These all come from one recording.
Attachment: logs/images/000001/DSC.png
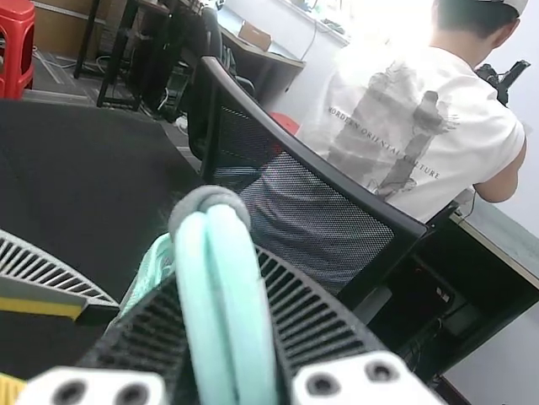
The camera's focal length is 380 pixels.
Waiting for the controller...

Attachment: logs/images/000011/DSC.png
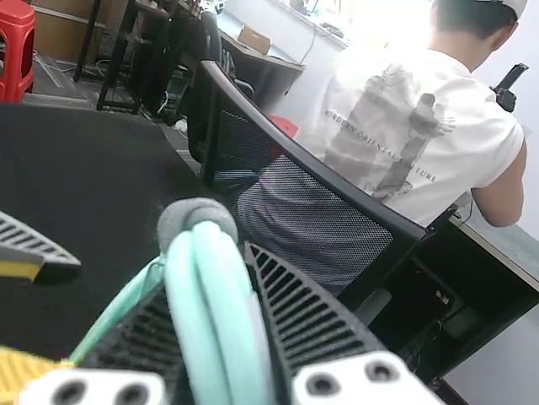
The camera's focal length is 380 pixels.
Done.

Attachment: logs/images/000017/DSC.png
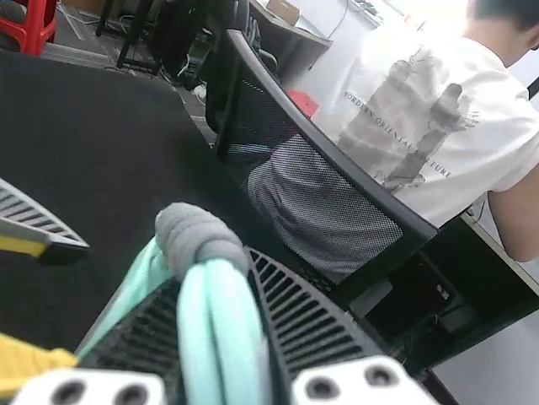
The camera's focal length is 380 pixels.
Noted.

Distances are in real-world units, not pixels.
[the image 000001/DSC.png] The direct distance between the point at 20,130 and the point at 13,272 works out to 45.1 centimetres.
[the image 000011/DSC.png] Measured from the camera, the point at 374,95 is 67.3 centimetres away.
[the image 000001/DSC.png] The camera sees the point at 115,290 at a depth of 39.8 centimetres.
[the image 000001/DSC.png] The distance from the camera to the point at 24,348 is 31.4 centimetres.
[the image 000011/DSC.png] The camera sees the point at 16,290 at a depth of 34.5 centimetres.
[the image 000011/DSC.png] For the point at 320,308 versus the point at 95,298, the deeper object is the point at 95,298.
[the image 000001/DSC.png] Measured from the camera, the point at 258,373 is 8.1 centimetres away.
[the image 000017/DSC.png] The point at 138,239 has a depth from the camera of 42.2 centimetres.
